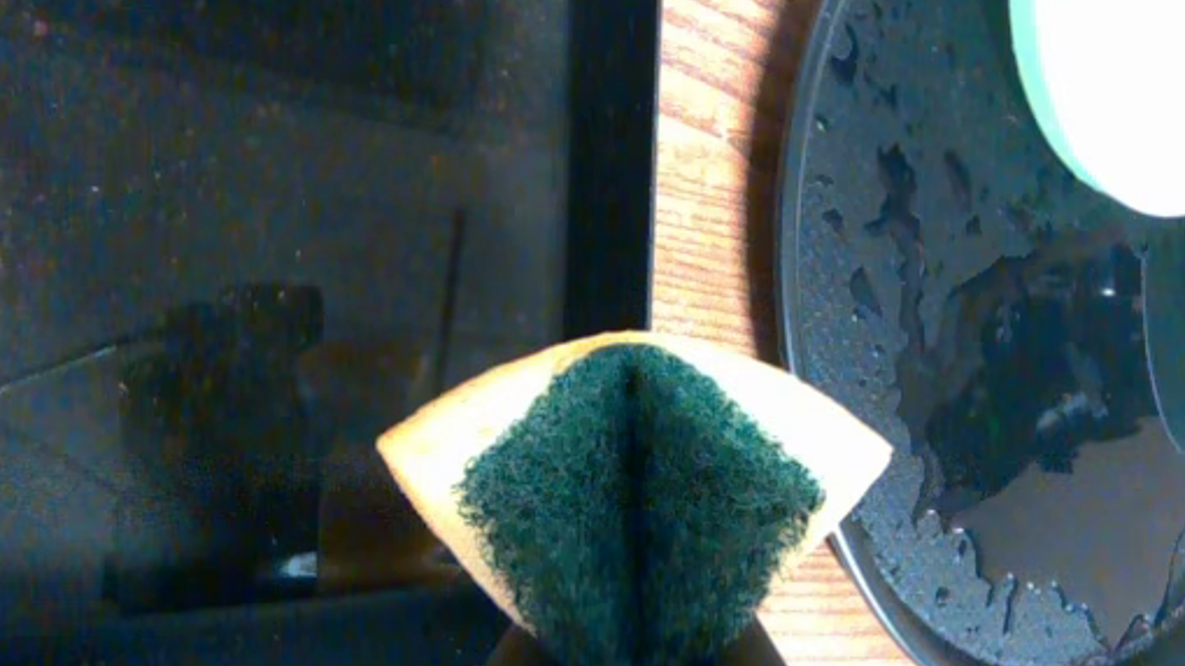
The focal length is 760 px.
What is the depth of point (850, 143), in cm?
25.3
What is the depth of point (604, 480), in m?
0.071
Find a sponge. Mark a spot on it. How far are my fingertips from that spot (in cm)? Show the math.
Where the fingertips would meet: pixel (623, 581), depth ~ 9.5 cm
Sponge: pixel (629, 473), depth ~ 7.3 cm
Ahead = object depth - fingertip depth = 7.3 - 9.5 = -2.2 cm
Right of the fingertips ~ 0.1 cm
Down from the fingertips ~ -1.8 cm
Straight-line distance = sqrt(ahead**2 + right**2 + down**2) = sqrt((-2.2)**2 + 0.1**2 + (-1.8)**2) = 2.8 cm
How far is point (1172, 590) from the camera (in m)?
0.341
